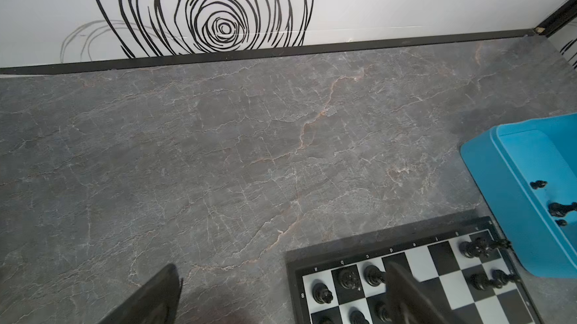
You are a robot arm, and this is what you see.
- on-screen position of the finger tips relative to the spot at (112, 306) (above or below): above
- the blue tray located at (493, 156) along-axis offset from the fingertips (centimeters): 20
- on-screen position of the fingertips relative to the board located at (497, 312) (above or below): above
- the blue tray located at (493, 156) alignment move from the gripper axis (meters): right by 0.29 / down by 0.06
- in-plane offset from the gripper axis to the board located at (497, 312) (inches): right by 10 / down by 7
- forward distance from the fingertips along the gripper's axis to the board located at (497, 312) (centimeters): 8
